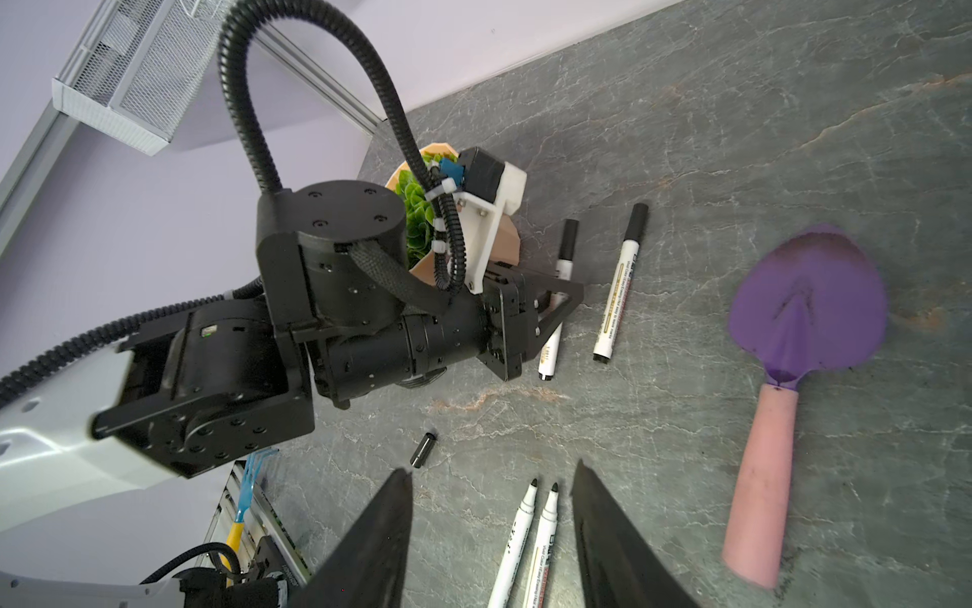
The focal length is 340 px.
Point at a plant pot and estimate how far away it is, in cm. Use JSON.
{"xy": [504, 252], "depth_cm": 35.1}
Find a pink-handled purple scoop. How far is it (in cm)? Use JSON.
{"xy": [808, 313], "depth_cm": 20.1}
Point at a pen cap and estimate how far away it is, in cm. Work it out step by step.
Pixel: (639, 214)
Endpoints: (632, 239), (643, 203)
Apparent size = √((643 - 632)² + (239 - 203)²) = 38 px
Physical size ≈ 3.2 cm
Depth = focal length · physical size / apparent size = 340 · 3.2 / 38 = 28.6 cm
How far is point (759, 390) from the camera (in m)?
0.224
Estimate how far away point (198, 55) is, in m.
0.461
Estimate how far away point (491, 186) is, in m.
0.233
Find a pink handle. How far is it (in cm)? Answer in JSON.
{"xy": [757, 516], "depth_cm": 18.8}
